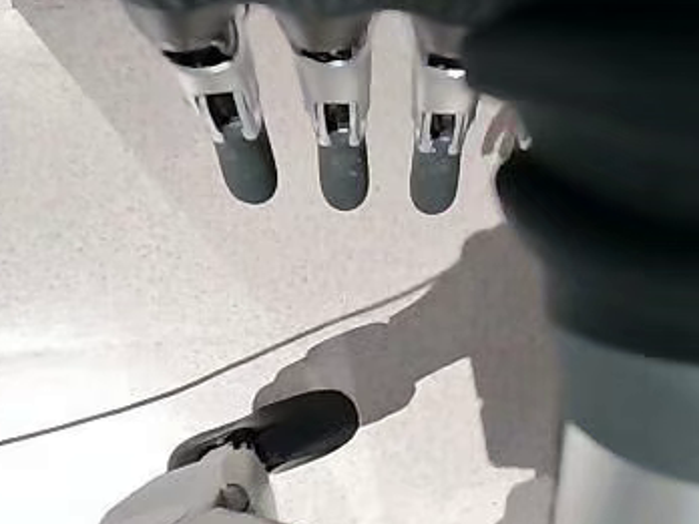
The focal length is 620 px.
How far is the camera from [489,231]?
0.71 meters

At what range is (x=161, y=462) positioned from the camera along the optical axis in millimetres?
605

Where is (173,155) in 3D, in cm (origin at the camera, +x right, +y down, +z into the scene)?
(-17.0, -9.9, 64.3)

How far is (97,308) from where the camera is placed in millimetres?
623

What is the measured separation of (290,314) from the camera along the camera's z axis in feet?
2.11

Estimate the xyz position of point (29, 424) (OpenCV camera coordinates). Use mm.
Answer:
(-311, 160, 600)

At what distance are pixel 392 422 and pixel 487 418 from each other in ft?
0.37

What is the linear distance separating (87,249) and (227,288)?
0.449 ft

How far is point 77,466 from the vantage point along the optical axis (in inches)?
23.46

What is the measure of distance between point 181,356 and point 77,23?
1.066 feet

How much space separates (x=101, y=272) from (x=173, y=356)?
10.6 cm

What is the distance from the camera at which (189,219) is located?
639mm

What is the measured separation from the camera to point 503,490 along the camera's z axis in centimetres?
69.7

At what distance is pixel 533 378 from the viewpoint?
0.71 m

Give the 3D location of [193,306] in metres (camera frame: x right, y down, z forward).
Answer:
(-0.157, 0.046, 0.632)

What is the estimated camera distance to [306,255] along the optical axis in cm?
65.2

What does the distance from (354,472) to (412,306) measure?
211 mm

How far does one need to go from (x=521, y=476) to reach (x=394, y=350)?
223mm
